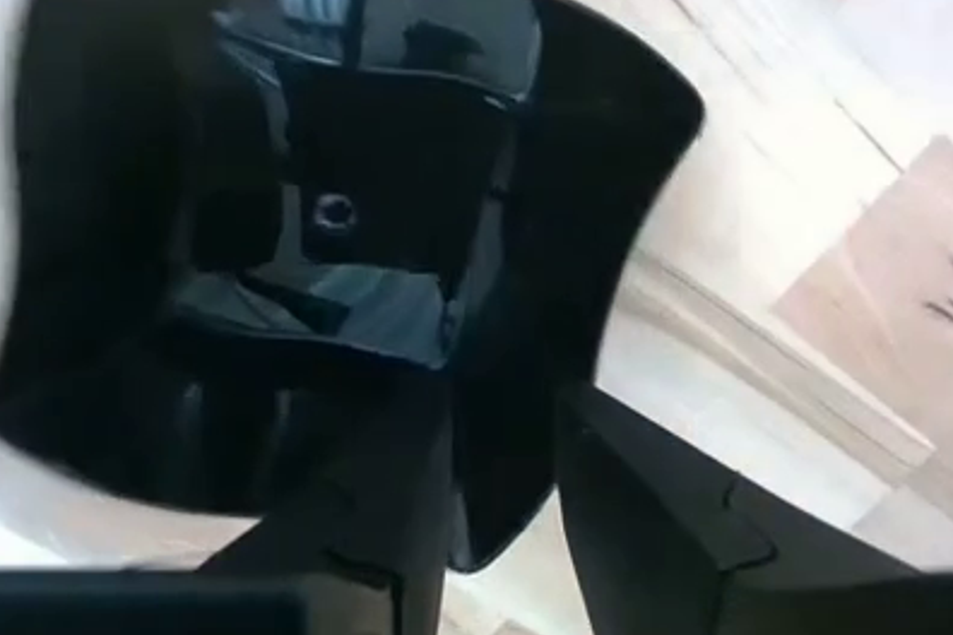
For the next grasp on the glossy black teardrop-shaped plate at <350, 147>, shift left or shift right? left
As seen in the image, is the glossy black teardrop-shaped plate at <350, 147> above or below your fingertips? Above.
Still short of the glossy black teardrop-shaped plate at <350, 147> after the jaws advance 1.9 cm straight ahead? Yep.
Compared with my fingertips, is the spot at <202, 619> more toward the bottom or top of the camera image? Bottom.
